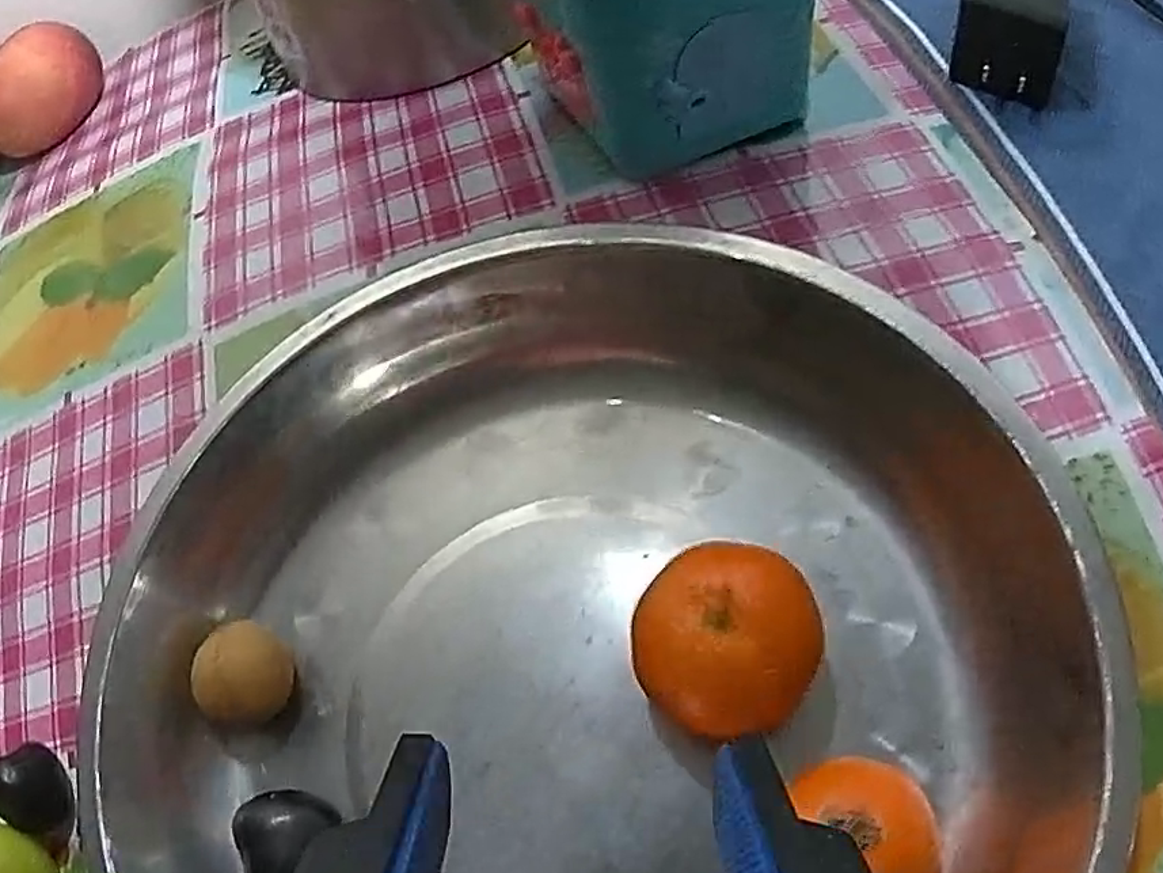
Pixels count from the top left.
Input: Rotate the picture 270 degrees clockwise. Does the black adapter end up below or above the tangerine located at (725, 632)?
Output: above
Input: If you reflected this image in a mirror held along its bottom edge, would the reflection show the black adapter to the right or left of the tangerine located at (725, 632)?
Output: right
